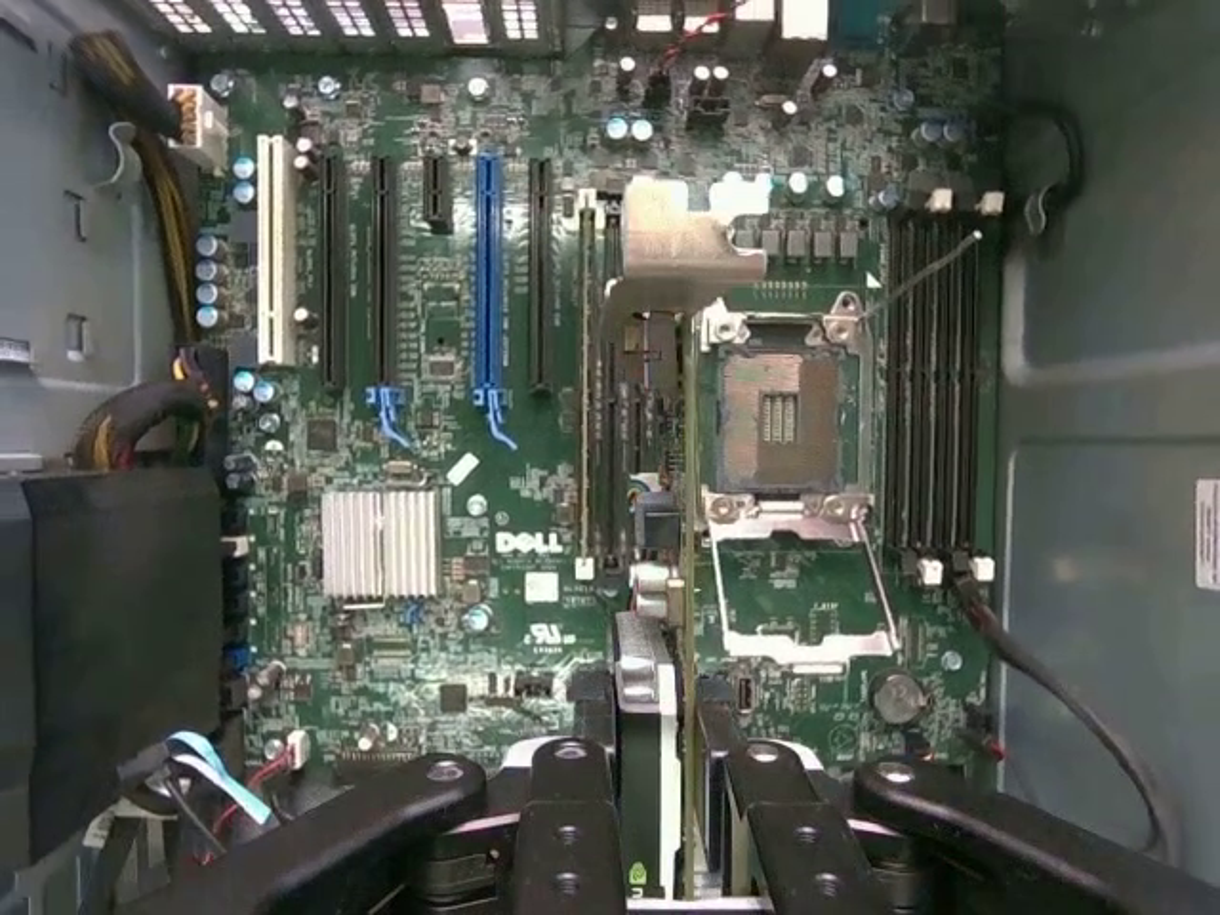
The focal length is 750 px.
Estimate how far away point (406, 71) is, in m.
0.295
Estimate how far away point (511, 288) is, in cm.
29.8
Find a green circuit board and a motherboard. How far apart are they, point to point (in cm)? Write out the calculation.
Green circuit board: pixel (391, 677), depth ≈ 30.2 cm
Motherboard: pixel (477, 481), depth ≈ 30.1 cm
Gap across the image ≈ 8.7 cm
Depth gap = 30.2 - 30.1 = 0.1 cm
Total distance = √(gap across the image² + depth gap²) = √(8.7² + 0.1²) = 8.7 cm
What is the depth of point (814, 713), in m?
0.308
